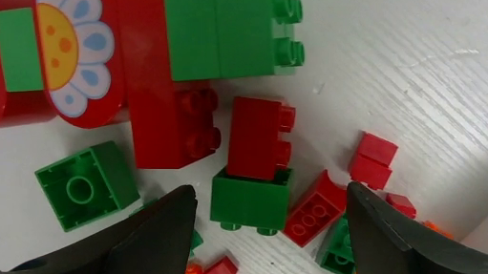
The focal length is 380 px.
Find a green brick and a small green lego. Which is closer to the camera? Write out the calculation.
Green brick: at (15, 30), depth ≈ 14.6 cm
Small green lego: at (259, 11), depth ≈ 12.1 cm
Comparison: 12.1 < 14.6
Answer: small green lego
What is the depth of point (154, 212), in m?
0.11
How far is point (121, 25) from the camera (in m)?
0.13
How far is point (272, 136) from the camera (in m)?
0.15
